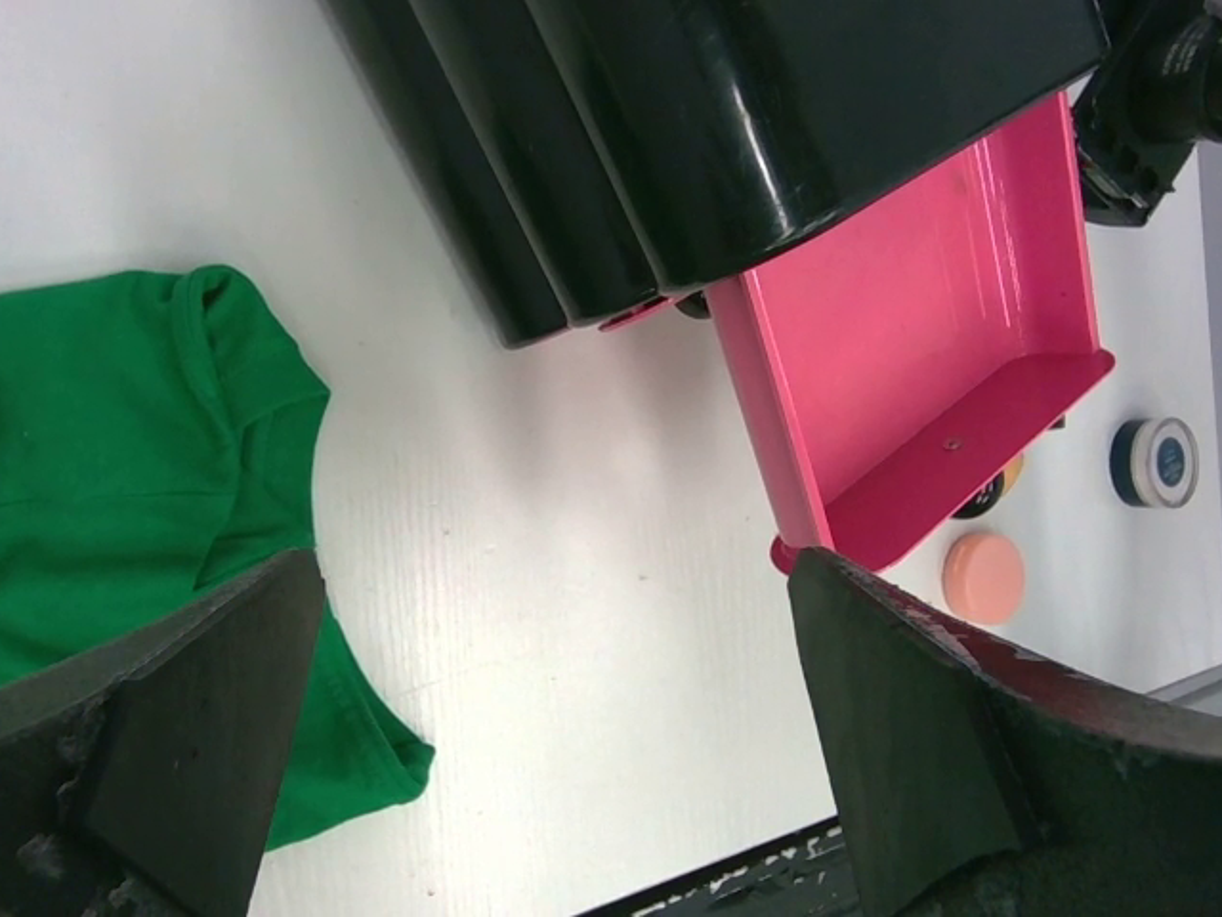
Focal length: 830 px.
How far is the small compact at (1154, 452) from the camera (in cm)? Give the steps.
True size ≈ 5.9 cm
Opposite edges: (1154, 421), (1154, 507)
Apparent size = 507 − 421 = 86 px
Depth = focal length × true size / apparent size = 830 × 5.9 / 86 = 56.9 cm
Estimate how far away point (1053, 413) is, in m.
0.307
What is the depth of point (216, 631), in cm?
10.3
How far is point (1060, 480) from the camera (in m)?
0.548
